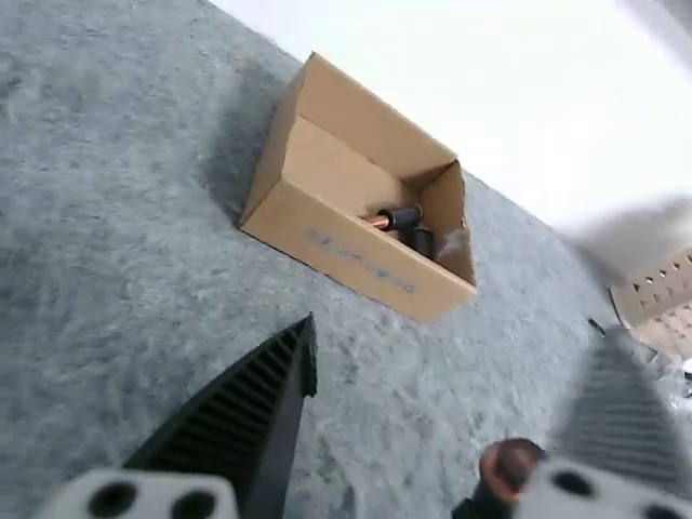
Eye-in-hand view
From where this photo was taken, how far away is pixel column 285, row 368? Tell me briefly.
In camera coordinates, pixel column 285, row 368 has a depth of 11.3 cm.

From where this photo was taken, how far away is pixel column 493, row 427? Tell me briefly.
In camera coordinates, pixel column 493, row 427 has a depth of 33.4 cm.

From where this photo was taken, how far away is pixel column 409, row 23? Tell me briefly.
In camera coordinates, pixel column 409, row 23 has a depth of 42.7 cm.

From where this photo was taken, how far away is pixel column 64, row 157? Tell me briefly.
In camera coordinates, pixel column 64, row 157 has a depth of 25.0 cm.

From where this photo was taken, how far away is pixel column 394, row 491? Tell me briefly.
In camera coordinates, pixel column 394, row 491 has a depth of 26.0 cm.

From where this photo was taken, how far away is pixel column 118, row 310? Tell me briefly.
In camera coordinates, pixel column 118, row 310 has a depth of 22.4 cm.

